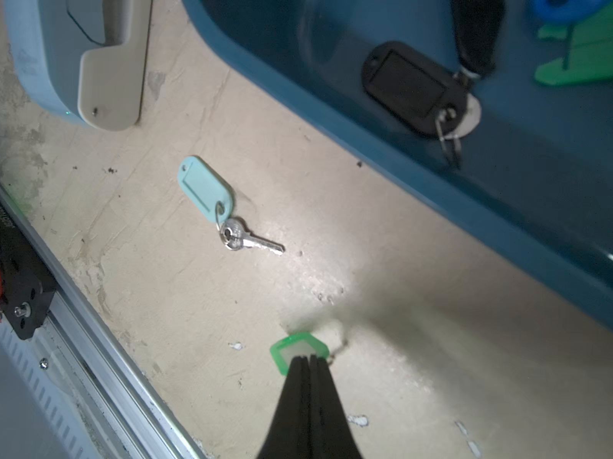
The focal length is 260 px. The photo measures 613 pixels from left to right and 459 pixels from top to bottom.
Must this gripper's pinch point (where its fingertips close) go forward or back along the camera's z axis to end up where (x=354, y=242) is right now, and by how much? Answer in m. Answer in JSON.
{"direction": "forward", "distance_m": 0.033}

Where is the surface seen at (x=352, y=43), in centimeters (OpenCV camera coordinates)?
(2.1, -8.1, 11.9)

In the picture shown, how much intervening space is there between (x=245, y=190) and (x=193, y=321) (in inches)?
3.61

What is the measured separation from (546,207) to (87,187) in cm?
29.0

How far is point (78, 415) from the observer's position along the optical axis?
0.226 meters

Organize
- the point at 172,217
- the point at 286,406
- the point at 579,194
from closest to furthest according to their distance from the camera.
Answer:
the point at 286,406, the point at 579,194, the point at 172,217

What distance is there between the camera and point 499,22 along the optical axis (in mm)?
96

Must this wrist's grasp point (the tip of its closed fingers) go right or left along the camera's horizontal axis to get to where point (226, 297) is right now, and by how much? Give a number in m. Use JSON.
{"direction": "left", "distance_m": 0.052}

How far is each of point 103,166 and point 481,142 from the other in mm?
246

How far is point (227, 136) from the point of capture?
153mm

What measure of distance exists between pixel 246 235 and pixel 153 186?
0.270 feet

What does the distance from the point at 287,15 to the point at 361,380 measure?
0.558 feet

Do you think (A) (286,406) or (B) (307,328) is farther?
(B) (307,328)

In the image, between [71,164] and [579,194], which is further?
[71,164]

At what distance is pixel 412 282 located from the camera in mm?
120

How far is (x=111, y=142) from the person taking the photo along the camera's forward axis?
0.633 ft

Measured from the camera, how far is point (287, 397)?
2.90 inches

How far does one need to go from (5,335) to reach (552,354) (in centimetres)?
44.2

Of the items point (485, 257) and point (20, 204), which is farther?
point (20, 204)

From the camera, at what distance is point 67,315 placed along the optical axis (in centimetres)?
23.1

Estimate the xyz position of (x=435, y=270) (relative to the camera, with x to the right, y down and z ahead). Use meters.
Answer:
(0.058, 0.017, 0.116)

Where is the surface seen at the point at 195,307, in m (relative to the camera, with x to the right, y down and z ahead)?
(-0.074, 0.048, 0.173)

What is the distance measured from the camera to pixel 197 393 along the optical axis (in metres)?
0.179

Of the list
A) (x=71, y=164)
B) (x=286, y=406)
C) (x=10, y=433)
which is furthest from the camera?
(x=10, y=433)

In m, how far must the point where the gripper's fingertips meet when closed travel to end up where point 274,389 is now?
0.073

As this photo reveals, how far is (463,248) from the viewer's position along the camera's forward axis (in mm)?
111

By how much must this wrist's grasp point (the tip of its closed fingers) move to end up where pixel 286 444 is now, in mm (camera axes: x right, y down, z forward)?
(-6, -4, -36)
